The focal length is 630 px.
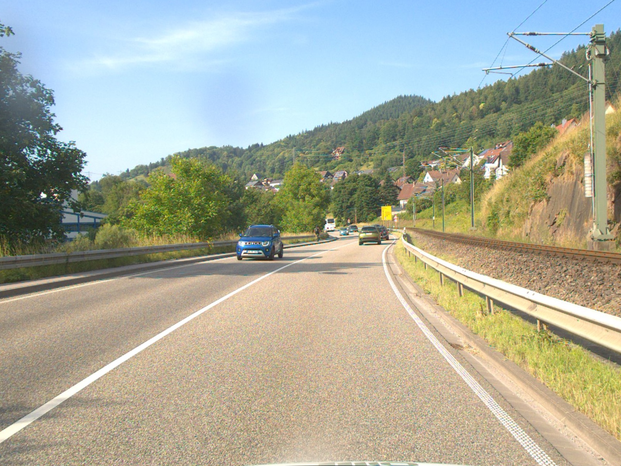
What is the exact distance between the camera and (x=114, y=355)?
720 cm

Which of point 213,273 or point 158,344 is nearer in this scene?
point 158,344

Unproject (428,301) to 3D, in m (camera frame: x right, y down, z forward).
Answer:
(2.41, 1.33, 12.70)

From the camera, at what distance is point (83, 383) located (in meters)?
5.93

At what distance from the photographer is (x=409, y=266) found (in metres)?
20.3

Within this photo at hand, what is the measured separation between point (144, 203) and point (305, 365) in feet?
104

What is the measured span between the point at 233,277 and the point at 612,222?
49.3 feet

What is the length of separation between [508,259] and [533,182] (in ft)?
65.3

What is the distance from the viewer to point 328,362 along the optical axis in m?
6.95

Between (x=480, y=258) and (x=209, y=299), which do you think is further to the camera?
(x=480, y=258)

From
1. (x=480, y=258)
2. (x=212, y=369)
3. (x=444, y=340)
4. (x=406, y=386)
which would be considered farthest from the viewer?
(x=480, y=258)

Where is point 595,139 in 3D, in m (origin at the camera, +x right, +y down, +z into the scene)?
(10.30, -3.22, 22.22)

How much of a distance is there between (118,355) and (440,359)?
3.64 metres

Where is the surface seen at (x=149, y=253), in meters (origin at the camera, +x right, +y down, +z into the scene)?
(-6.67, 0.81, 26.29)

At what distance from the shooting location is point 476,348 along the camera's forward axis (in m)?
8.03

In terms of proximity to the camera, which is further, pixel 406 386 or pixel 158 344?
pixel 158 344

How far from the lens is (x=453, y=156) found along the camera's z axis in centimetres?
5616

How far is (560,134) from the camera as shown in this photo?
1199 inches

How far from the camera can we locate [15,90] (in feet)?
58.4

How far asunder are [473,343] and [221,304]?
202 inches

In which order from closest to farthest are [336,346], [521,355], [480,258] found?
[521,355] < [336,346] < [480,258]

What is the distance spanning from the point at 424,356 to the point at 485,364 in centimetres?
71

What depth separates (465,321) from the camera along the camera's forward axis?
9639 mm
